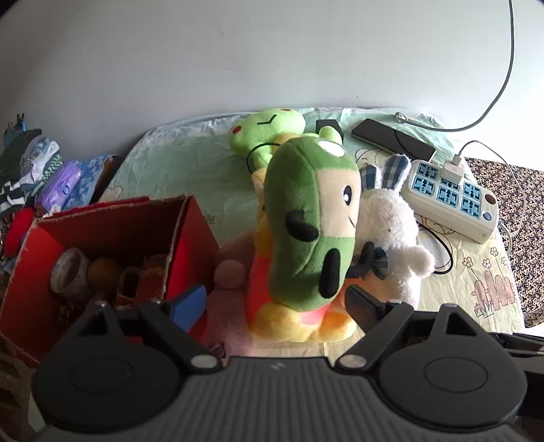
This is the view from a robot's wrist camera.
Which of the green frog plush at column 268, row 132 and the green pea-pod plush at column 311, row 221 is at the greater distance from the camera?
green frog plush
How far off is the green pea-pod plush at column 311, row 221 from the white rabbit plush at column 391, row 231? Measure in centimeters.
8.0
What is the depth value of the red cardboard box at column 193, row 238? Measure in centimeters.
22.1
What is the depth value of the spot at column 423, row 329? Measure in centimeters.
8.1
Okay, the spot at column 435, row 78 versus the white rabbit plush at column 391, row 231: which one's closer to the camera?
white rabbit plush at column 391, row 231
